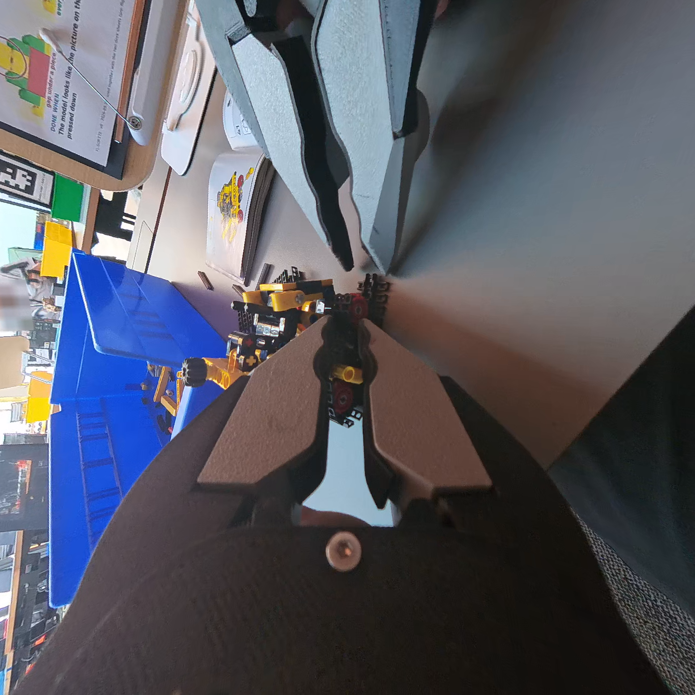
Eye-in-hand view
closer one? the point at (19, 551) / the point at (9, 669) -> the point at (19, 551)
In terms of distance to the camera, which is greater: the point at (447, 337) or the point at (485, 472)? -> the point at (447, 337)
Estimate, in the real 3D scene, the distance from the point at (447, 337) to the point at (574, 42). -> ~4.7 inches
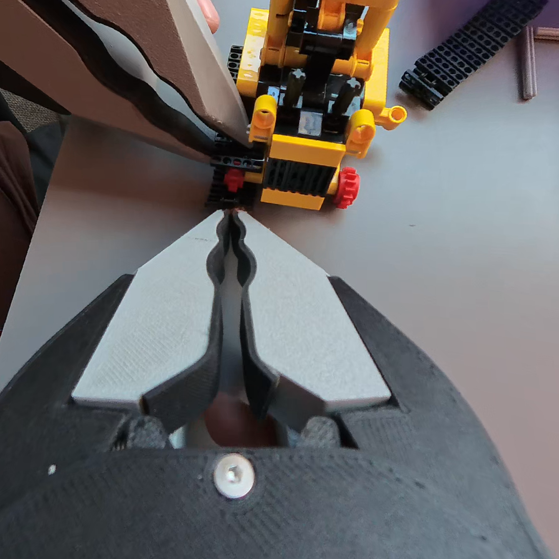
closer one? the point at (248, 52) / the point at (390, 235) -> the point at (248, 52)
In terms of distance to the camera, which is greater: the point at (144, 183) or the point at (180, 36)? -> the point at (144, 183)
Estimate, in the real 3D scene, the distance from the point at (248, 52) to the point at (54, 55). -> ~2.7 inches
